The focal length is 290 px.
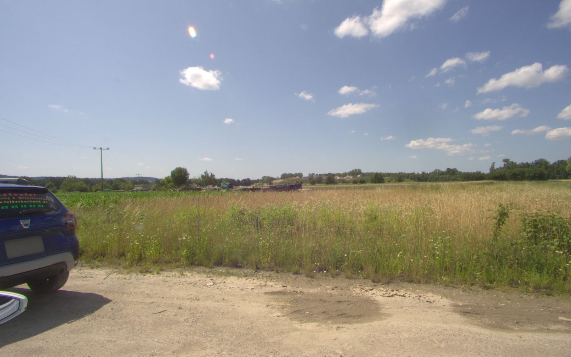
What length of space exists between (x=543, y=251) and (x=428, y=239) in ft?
5.83

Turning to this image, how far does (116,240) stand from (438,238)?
268 inches

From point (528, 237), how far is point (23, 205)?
7.91 metres

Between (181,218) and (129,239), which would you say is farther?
(181,218)

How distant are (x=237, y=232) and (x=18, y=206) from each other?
4.45 m

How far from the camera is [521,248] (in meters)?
4.85

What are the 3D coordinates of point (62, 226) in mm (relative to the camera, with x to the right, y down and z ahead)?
(-3046, 563, 3975)

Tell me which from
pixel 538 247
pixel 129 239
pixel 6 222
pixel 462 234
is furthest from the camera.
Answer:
pixel 129 239

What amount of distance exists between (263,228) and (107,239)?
3768 millimetres

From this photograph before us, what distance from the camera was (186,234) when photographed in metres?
6.17

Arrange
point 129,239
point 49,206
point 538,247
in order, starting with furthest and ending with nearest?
1. point 129,239
2. point 538,247
3. point 49,206

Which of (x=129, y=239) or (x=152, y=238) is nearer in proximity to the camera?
(x=129, y=239)

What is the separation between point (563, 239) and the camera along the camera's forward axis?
4.55 meters

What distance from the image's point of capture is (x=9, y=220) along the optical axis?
3418 millimetres

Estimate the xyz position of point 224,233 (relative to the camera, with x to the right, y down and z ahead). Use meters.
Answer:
(-1.53, 1.19, 7.28)

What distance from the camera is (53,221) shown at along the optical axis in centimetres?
387

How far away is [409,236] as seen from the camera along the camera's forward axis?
18.9 ft

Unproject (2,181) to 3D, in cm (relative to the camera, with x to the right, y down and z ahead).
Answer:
(-404, -4, 416)

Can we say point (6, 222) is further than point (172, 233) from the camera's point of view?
No

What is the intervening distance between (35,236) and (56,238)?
0.27m

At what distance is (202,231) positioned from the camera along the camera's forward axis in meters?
6.48

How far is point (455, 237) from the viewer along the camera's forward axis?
5.51m

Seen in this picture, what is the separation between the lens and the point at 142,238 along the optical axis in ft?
21.5
